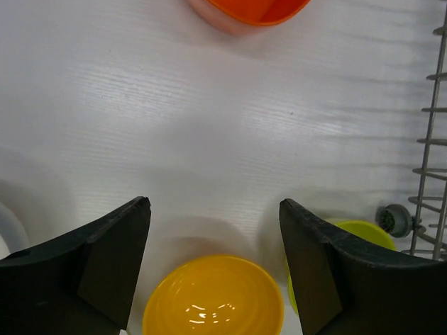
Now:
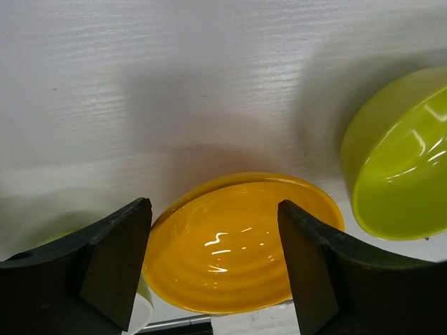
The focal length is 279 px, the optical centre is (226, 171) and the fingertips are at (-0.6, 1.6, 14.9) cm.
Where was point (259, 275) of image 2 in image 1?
out of view
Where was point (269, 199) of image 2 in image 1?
[239, 283]
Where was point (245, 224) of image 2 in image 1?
[219, 302]
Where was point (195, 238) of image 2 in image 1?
[178, 305]
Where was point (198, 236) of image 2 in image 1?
[181, 304]
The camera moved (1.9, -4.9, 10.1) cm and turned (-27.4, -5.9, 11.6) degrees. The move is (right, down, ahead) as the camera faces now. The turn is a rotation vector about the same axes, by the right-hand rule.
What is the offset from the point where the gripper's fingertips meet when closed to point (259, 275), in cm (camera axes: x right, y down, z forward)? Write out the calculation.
In image 1: out of view, so can't triangulate
Depth by eye ≈ 21.6 cm
Right of the camera = (x - centre x) * depth / focal length = (259 - 226) * 21.6 / 279 = 2.6 cm
Down from the camera = (y - centre y) * depth / focal length = (275 - 171) * 21.6 / 279 = 8.1 cm
Offset = (right, down, depth) - fingertips = (2.6, 8.1, 21.6) - (-0.6, 1.6, 14.9) = (3.2, 6.5, 6.7) cm
Would the fingertips close on that exact spot? no
